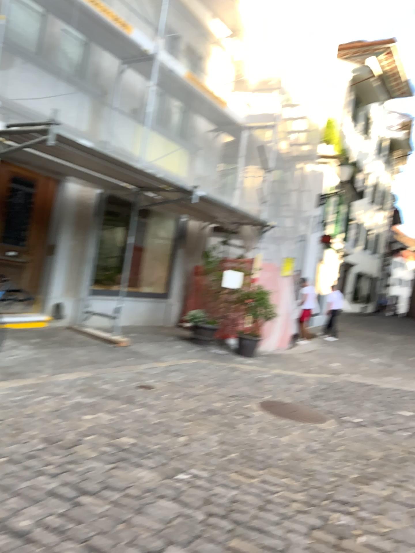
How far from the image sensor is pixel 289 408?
15.4 ft

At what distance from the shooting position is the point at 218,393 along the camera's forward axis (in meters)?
4.96

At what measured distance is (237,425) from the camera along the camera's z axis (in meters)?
4.00

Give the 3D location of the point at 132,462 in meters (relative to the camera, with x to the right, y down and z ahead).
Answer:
(-0.49, 1.24, 2.99)

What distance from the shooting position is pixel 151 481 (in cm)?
277

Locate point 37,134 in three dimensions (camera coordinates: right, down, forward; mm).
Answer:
(-1641, -1319, 4453)

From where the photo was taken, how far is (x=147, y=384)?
4898mm

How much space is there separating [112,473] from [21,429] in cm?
89

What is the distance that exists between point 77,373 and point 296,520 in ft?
9.90

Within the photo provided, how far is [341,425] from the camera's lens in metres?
4.30

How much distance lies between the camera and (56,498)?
244 centimetres

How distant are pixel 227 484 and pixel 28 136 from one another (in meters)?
3.53

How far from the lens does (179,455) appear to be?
3.20m

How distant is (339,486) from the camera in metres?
3.04

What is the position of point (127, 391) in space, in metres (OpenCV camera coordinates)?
(-0.78, 1.19, 4.56)
